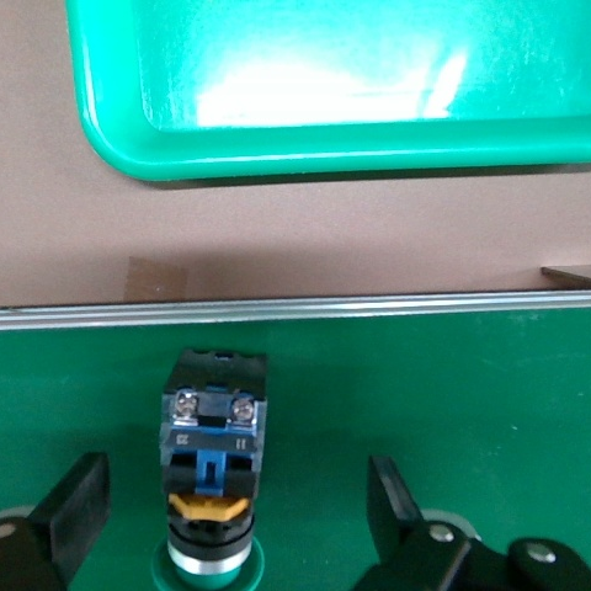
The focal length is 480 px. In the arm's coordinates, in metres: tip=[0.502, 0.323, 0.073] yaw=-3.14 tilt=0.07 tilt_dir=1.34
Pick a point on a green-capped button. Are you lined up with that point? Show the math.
Green-capped button: pixel (213, 474)
Going straight down, the gripper lands at: (242, 470)
Error right in the image ≈ -0.006 m
Error up in the image ≈ 0.016 m
Image right, in the arm's axes = (cos(yaw), sin(yaw)) = (cos(-3.14), sin(-3.14)) = (-1.000, -0.002)
Image up, in the arm's axes = (-sin(yaw), cos(yaw)) = (0.002, -1.000)
Move = error right × image right + error up × image up = -0.006 × (-1.000, -0.002) + 0.016 × (0.002, -1.000) = (0.006, -0.016) m
Target = tip + move = (0.502, 0.323) + (0.006, -0.016) = (0.508, 0.307) m
Distance to move = √(0.006² + (-0.016)²) = 0.017 m
Lined up (within 0.02 m)? 0.017 < 0.02, so yes
